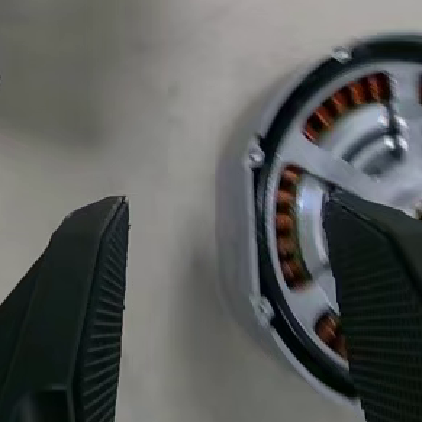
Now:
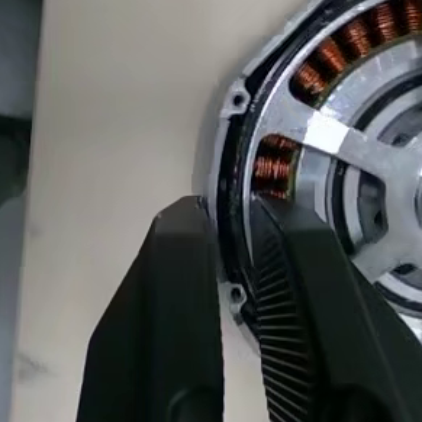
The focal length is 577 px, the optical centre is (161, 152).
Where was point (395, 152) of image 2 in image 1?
moved
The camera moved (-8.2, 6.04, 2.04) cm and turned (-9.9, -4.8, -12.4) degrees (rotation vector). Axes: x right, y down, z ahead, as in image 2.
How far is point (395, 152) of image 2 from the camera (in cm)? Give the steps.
Same point in image 1: it moved, so can't triangulate
Depth ≈ 10.3 cm
